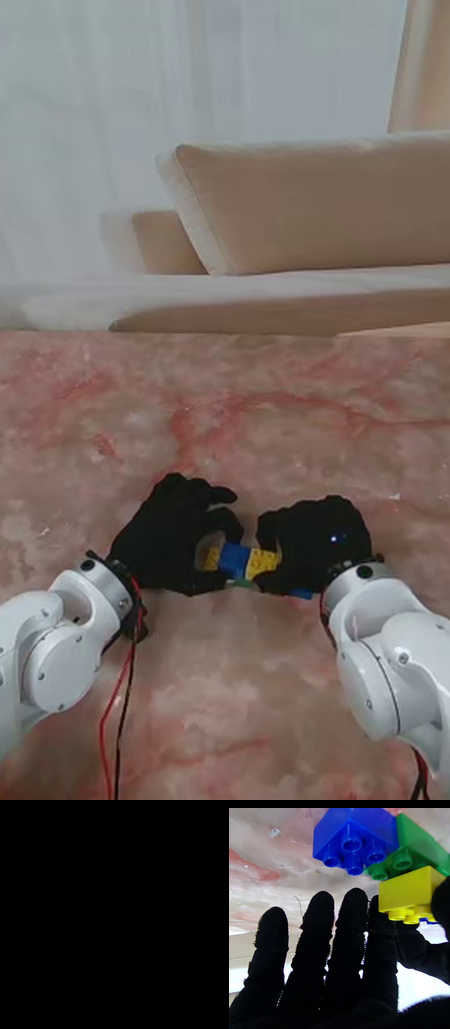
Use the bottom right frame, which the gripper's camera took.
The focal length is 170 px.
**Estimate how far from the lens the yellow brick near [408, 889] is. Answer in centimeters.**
roughly 8.9cm

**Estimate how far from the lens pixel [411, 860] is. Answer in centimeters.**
roughly 8.3cm

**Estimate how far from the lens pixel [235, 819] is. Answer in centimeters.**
roughly 8.7cm

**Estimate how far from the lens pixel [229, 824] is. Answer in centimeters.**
roughly 9.1cm

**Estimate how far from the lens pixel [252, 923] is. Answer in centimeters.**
roughly 34.1cm

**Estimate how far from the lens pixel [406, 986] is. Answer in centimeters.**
roughly 60.5cm

